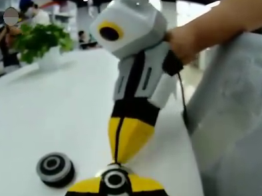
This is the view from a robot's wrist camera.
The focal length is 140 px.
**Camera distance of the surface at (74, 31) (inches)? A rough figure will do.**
The surface at (74, 31) sits about 153 in away.

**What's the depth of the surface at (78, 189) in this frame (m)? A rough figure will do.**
It's 0.08 m away.

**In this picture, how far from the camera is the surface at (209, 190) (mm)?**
I'd estimate 133 mm.

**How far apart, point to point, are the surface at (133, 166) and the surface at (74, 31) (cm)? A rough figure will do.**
roughly 468 cm

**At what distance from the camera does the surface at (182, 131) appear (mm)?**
Approximately 214 mm.

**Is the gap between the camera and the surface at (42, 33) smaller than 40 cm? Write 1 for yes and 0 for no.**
0

